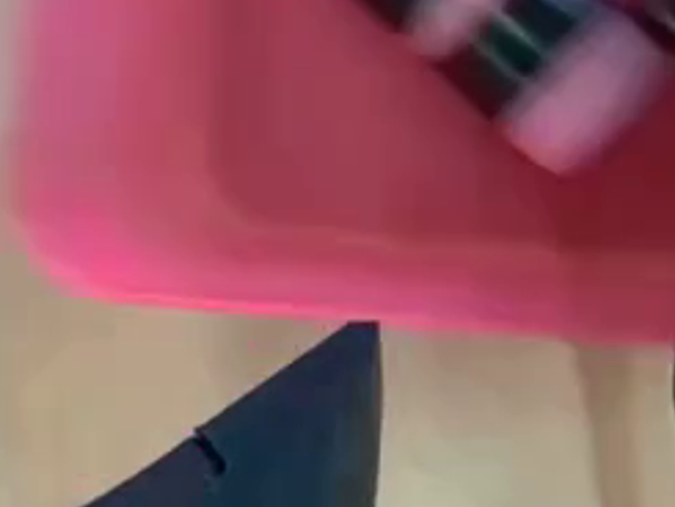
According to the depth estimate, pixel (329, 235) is 20.4 cm from the camera.
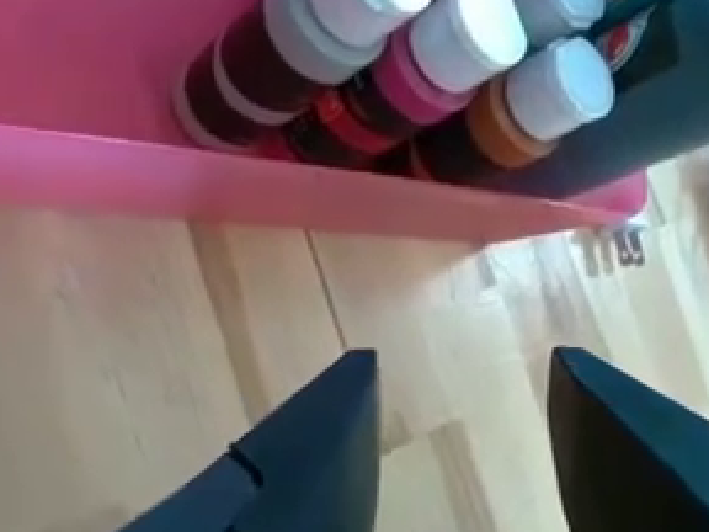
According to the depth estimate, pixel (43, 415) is 22.2 cm from the camera.
